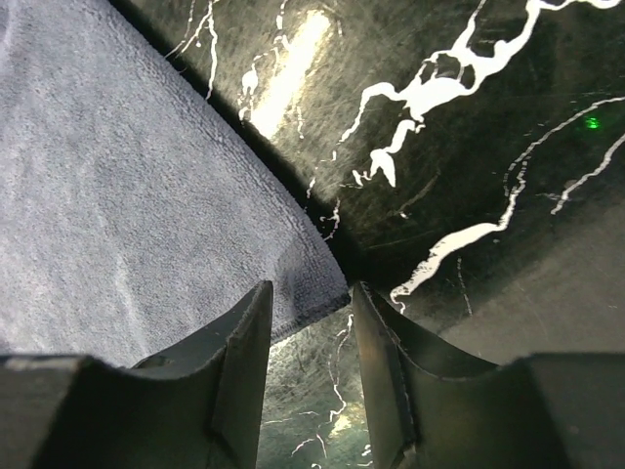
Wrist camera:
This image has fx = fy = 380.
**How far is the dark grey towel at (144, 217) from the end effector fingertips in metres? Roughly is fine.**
around 0.09 metres

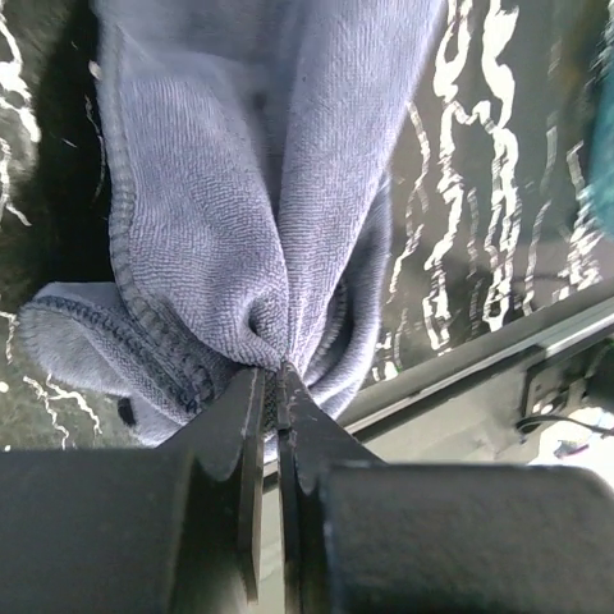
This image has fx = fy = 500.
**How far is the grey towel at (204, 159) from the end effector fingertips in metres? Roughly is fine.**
around 0.07 metres

